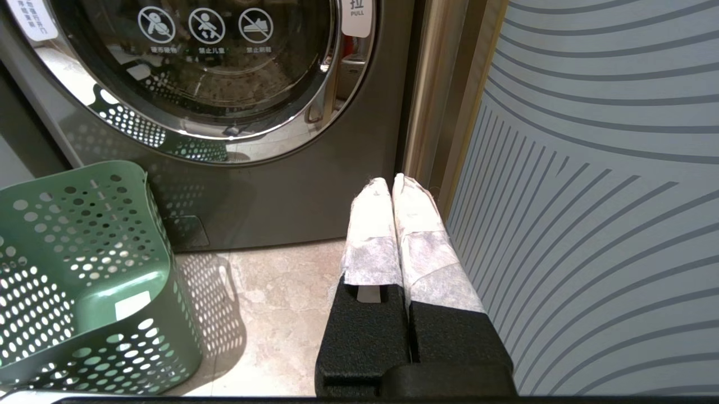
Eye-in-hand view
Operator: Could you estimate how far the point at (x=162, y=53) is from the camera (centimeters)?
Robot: 56.2 cm
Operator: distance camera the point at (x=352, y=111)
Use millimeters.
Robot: 681 mm
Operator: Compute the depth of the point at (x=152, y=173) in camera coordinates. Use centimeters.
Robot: 71.6 cm
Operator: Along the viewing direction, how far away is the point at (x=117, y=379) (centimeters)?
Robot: 54.9 cm
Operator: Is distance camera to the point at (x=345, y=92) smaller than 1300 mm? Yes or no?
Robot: yes
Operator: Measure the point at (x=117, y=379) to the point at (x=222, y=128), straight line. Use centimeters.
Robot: 43.6 cm
